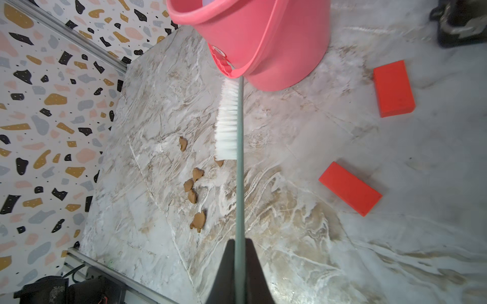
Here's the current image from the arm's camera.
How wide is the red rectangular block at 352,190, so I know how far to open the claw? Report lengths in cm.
2.9 centimetres.
